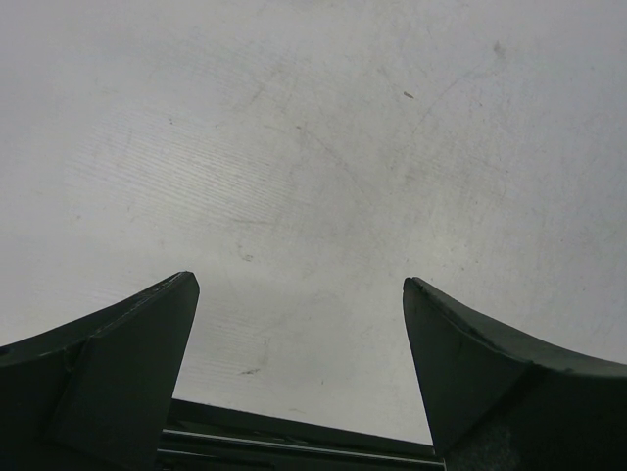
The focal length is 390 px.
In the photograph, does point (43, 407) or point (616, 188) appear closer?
point (43, 407)

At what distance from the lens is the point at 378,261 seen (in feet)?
1.28

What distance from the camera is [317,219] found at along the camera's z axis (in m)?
0.37

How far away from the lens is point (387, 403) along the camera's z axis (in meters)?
0.40

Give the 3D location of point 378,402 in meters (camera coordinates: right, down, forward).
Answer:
(0.069, 0.168, 0.396)

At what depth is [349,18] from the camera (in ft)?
1.22

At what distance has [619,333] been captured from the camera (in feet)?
1.62

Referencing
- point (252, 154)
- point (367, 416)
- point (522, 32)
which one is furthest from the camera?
point (522, 32)

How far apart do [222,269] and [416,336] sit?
24.4 centimetres

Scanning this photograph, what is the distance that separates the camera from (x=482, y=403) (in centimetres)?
8.0

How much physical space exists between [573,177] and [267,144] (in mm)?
374

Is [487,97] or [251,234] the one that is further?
[487,97]

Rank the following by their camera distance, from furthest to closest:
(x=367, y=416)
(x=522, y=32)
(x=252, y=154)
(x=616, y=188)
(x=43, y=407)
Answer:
(x=616, y=188) > (x=522, y=32) > (x=367, y=416) > (x=252, y=154) > (x=43, y=407)

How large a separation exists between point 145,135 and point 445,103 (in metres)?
0.30

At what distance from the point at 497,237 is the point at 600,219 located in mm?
161

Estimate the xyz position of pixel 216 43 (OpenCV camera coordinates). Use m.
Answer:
(-0.084, -0.172, 0.337)

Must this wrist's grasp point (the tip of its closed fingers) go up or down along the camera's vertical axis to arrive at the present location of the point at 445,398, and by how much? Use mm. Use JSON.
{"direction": "down", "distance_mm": 25}

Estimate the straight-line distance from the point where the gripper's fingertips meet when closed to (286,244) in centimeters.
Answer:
21.3

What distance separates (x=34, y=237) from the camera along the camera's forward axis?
0.992 feet

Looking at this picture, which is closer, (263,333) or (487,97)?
(263,333)

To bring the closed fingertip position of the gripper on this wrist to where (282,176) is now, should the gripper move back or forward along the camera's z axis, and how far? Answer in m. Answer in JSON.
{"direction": "forward", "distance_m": 0.209}

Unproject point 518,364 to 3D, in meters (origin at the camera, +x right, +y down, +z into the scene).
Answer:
(0.037, 0.022, 0.068)

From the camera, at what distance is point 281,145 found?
357mm

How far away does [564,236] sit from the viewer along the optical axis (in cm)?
46.1

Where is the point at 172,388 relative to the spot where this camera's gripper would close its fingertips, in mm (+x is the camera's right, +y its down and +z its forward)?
(-41, 32, -22)

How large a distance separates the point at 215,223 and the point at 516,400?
30.4cm
